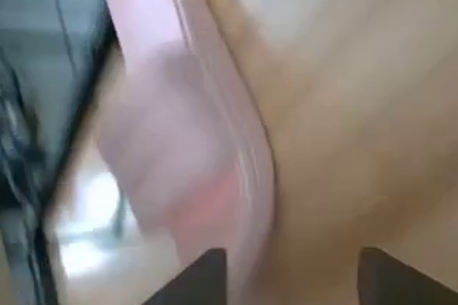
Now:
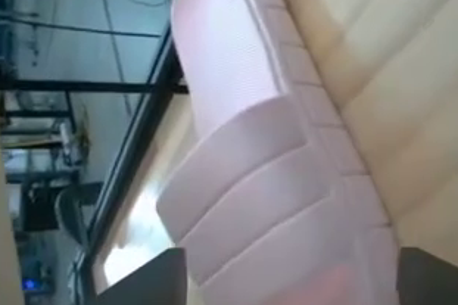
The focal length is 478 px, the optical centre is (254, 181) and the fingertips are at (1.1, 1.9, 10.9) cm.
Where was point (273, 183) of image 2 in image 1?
[183, 121]
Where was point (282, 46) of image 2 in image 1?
[188, 4]
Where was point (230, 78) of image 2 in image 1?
[150, 25]
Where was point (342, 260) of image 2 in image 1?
[231, 171]
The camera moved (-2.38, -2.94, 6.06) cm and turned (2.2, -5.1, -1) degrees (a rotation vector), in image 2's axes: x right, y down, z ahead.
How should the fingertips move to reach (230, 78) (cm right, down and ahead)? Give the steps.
Match in image 1: (150, 25)
Lens distortion: small
With the camera's turn undone = (150, 25) rotated by (-2.2, 5.1, 1) degrees = (197, 46)
Disparity in x = 197 − 230 = -33 px
Pixels from centre = 197 − 254 = -57 px
Depth = (focal length × move right − pixels from centre × move ahead) ÷ disparity = (478 × (-2.38) − (-57) × 6.06) ÷ (-33) = (-1137.64 − (-345.42)) ÷ (-33) = -792.22 ÷ (-33) = 24.0 cm
Right of the camera = (x − centre x) × depth ÷ focal length = (230 − 254) × 24.0 ÷ 478 = -1.2 cm
Down from the camera = (y − centre y) × depth ÷ focal length = (78 − 181) × 24.0 ÷ 478 = -5.2 cm
Offset = (right, down, depth) − fingertips = (-1.2, -5.2, 24.0) − (1.1, 1.9, 10.9) = (-2.3, -7.1, 13.1) cm
Between the fingers? no
